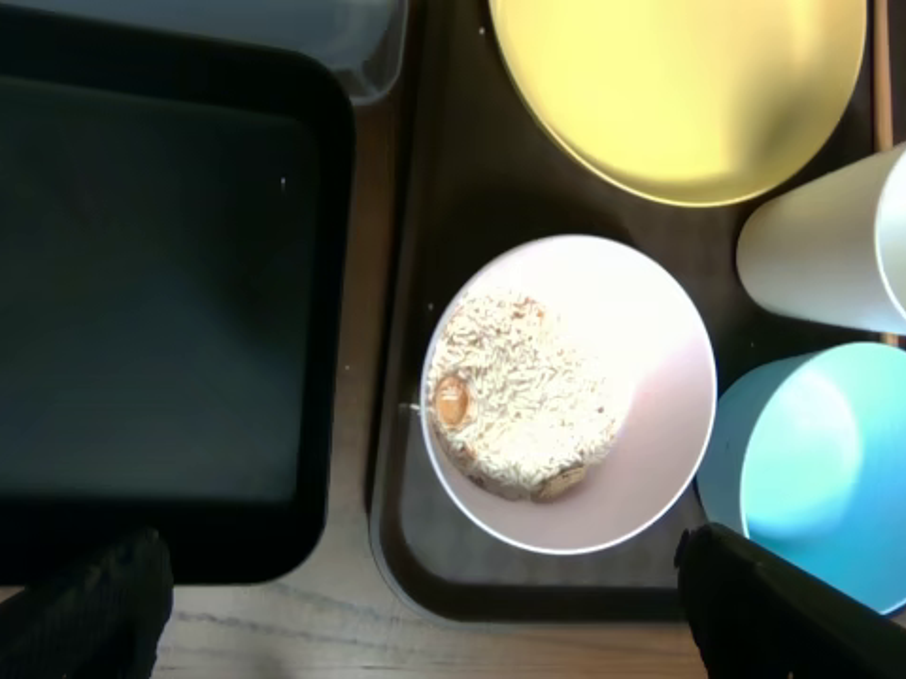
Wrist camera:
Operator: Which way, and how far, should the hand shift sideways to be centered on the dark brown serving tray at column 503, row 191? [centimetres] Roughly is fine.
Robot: right by 4 cm
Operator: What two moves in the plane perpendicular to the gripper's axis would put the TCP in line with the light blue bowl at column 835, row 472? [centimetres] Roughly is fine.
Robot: right by 21 cm, down by 12 cm
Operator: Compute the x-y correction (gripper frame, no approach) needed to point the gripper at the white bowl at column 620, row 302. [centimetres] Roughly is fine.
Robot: right by 8 cm, down by 3 cm
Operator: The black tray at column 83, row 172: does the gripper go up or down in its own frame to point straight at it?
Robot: up
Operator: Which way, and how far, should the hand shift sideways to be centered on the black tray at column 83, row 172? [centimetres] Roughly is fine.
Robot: left by 13 cm
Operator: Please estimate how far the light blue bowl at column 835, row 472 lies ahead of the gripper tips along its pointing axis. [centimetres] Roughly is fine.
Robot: about 17 cm
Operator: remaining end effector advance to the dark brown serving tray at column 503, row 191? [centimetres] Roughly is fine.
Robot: about 20 cm
